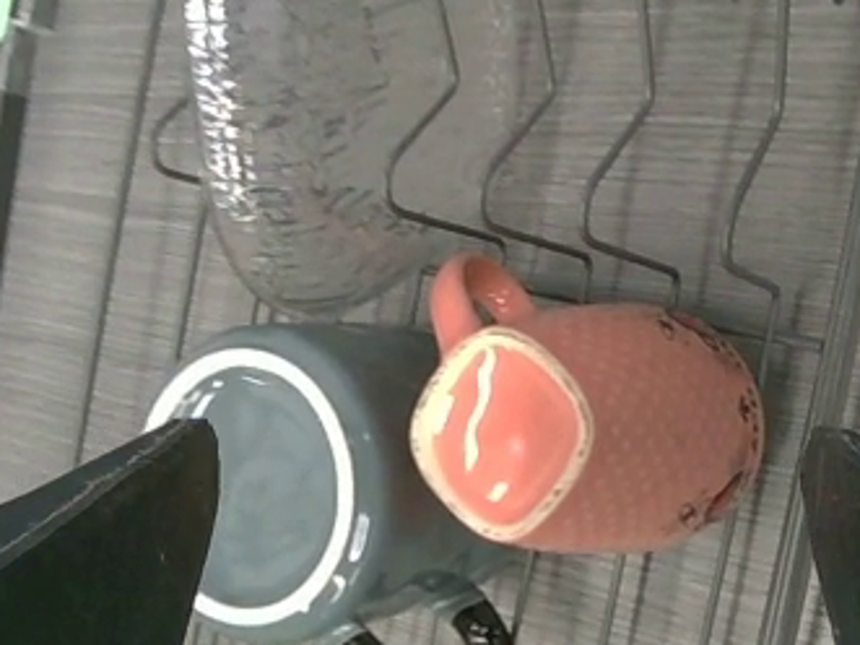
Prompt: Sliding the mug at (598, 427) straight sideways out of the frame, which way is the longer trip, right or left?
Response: left

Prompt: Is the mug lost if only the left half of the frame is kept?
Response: yes

